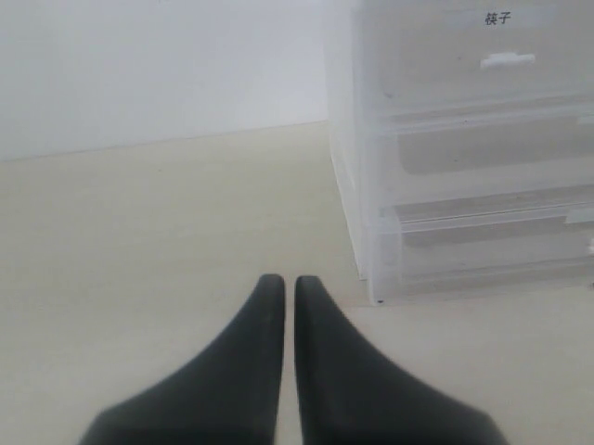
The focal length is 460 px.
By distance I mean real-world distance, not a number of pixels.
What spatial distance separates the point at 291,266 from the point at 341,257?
0.047m

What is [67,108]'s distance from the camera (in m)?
0.644

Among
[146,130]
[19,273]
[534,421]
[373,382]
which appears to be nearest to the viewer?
[373,382]

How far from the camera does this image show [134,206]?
0.547 meters

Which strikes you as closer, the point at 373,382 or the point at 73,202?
the point at 373,382

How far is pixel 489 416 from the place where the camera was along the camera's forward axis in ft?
0.940

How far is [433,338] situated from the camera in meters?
0.340

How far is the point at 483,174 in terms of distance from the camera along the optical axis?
326 mm

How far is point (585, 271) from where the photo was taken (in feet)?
1.227

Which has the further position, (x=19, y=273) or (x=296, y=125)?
(x=296, y=125)

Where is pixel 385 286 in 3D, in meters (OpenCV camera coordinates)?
(0.073, 0.068, 0.371)

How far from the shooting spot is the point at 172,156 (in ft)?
2.141

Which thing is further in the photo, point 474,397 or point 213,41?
point 213,41

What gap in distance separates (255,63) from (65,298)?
38.7 cm

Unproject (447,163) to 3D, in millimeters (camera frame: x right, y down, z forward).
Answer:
(106, -27, 318)

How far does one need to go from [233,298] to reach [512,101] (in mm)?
264

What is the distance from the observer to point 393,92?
28.8 centimetres

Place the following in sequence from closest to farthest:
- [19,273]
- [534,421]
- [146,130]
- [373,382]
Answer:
[373,382], [534,421], [19,273], [146,130]

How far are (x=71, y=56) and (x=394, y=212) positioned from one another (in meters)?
0.498

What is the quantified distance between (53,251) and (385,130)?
1.253ft

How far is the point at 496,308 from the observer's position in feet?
1.174

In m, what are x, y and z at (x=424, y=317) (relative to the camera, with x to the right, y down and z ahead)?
(0.100, 0.090, 0.358)

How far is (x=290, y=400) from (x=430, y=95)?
0.223m
